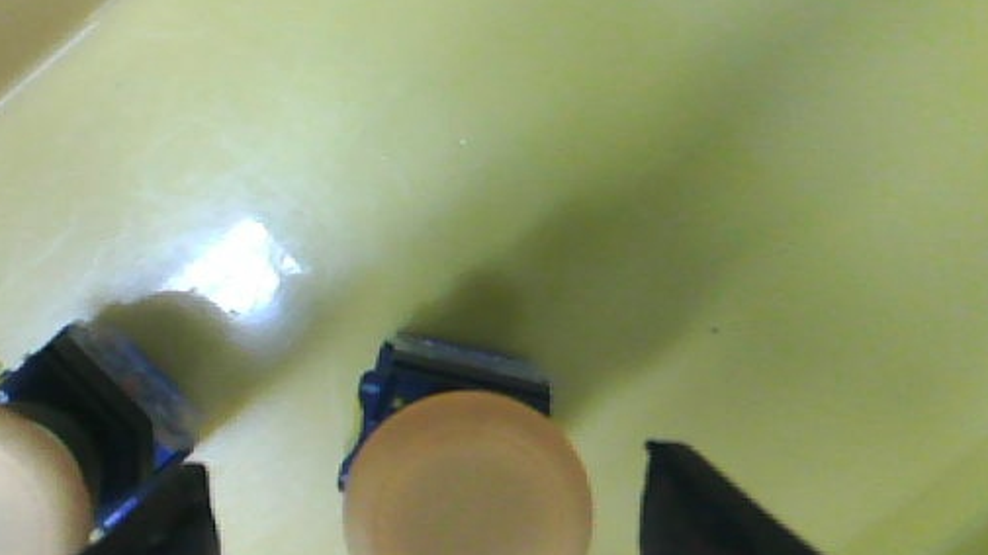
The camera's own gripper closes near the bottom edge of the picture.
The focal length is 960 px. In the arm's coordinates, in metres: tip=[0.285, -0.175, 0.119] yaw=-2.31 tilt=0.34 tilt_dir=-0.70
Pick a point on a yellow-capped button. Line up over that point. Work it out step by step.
Yellow-capped button: pixel (468, 509)
Where the gripper would land: (447, 470)
Offset right in the image ≈ 0.003 m
Offset up in the image ≈ -0.006 m
Image right, in the arm's axes = (cos(yaw), sin(yaw)) = (cos(-2.31), sin(-2.31)) = (-0.674, -0.739)
Image up, in the arm's axes = (-sin(yaw), cos(yaw)) = (0.739, -0.674)
Move = offset right * image right + offset up * image up = 0.003 * (-0.674, -0.739) + (-0.006) * (0.739, -0.674) = (-0.006, 0.002) m
Target = tip + move = (0.285, -0.175) + (-0.006, 0.002) = (0.279, -0.173) m
Length of the move = sqrt((-0.006)^2 + 0.002^2) = 0.006 m
Lined up to begin with (within 0.02 m)? 0.006 < 0.02, so yes
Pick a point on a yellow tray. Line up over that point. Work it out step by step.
Yellow tray: pixel (644, 77)
Where the gripper would land: (447, 470)
Offset right in the image ≈ 0.046 m
Offset up in the image ≈ 0.072 m
Image right, in the arm's axes = (cos(yaw), sin(yaw)) = (cos(-2.31), sin(-2.31)) = (-0.674, -0.739)
Image up, in the arm's axes = (-sin(yaw), cos(yaw)) = (0.739, -0.674)
Move = offset right * image right + offset up * image up = 0.046 * (-0.674, -0.739) + 0.072 * (0.739, -0.674) = (0.022, -0.083) m
Target = tip + move = (0.285, -0.175) + (0.022, -0.083) = (0.307, -0.258) m
Length of the move = sqrt(0.022^2 + (-0.083)^2) = 0.086 m
Lined up to begin with (within 0.02 m)? 0.086 >= 0.02, so no
